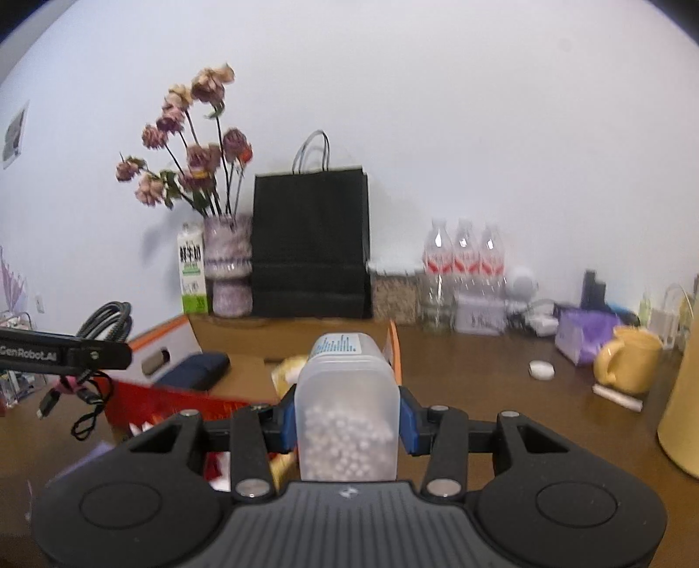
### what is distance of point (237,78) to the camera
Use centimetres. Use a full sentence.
Relative to the camera, point (237,78) sits at a depth of 68.9 cm.

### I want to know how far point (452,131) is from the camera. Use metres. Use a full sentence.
Point (452,131) appears at a camera distance of 0.652 m.

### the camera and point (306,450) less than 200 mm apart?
yes

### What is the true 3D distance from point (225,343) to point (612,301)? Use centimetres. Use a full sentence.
Point (225,343) and point (612,301) are 94.0 cm apart.

